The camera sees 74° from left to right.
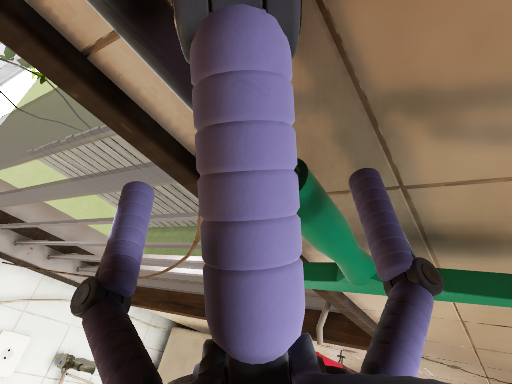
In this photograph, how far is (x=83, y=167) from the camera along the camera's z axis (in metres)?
2.413

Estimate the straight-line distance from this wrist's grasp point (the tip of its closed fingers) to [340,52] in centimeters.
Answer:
5.1

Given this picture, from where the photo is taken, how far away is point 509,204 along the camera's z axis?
0.194 meters

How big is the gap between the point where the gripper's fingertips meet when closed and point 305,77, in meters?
0.044

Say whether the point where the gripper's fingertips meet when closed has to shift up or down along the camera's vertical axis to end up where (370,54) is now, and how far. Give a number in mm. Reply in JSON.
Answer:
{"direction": "up", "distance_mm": 31}

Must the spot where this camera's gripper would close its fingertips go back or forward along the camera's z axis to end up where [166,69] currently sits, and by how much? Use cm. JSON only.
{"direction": "back", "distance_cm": 2.4}

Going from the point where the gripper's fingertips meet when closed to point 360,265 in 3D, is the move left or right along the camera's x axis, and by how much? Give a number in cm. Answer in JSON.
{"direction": "right", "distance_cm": 7.0}

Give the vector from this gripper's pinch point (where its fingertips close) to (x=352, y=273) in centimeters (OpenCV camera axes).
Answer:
(6.6, 7.6, 9.1)

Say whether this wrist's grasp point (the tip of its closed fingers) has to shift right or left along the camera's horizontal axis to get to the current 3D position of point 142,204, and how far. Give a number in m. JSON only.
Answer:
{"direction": "left", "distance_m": 0.044}

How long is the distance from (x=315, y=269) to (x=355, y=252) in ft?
0.223

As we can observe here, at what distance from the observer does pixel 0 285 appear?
93.6 centimetres

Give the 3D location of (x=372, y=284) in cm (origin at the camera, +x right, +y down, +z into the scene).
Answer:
(8.1, 6.4, 23.7)

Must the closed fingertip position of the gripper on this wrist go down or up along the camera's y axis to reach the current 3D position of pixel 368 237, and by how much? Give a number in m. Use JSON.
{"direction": "down", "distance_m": 0.041}

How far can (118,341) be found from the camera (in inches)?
3.95

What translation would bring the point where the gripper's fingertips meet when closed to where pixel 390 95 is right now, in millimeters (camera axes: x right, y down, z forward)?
(62, -19, 19)

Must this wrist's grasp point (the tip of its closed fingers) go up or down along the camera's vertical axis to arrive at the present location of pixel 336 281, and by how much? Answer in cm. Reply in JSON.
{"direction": "down", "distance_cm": 8.9}

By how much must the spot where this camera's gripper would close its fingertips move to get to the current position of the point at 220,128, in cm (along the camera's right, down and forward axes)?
(-0.1, 1.5, -9.0)

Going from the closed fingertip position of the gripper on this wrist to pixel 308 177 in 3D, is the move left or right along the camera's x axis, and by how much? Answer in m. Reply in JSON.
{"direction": "right", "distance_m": 0.027}

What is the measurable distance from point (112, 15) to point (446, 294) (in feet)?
0.762
